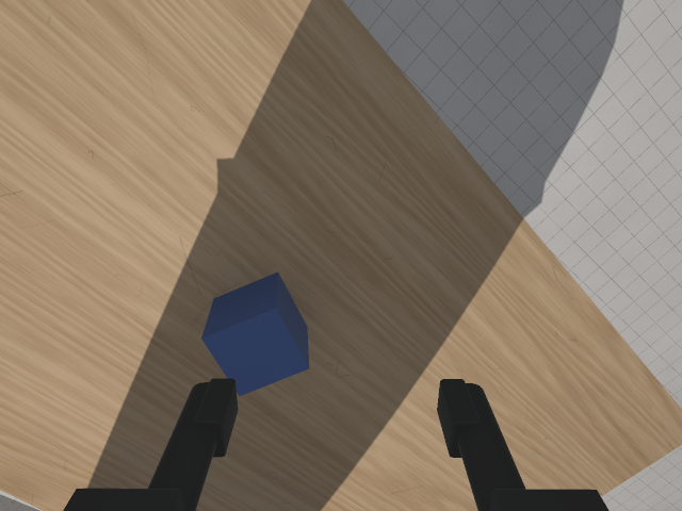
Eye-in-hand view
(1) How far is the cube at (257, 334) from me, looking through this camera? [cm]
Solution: It's about 19.9 cm away.
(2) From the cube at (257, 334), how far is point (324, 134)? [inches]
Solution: Around 3.5 in.
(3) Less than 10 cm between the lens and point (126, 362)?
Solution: No
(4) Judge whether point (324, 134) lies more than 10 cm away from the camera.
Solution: Yes
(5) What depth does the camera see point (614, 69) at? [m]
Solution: Approximately 0.202 m.
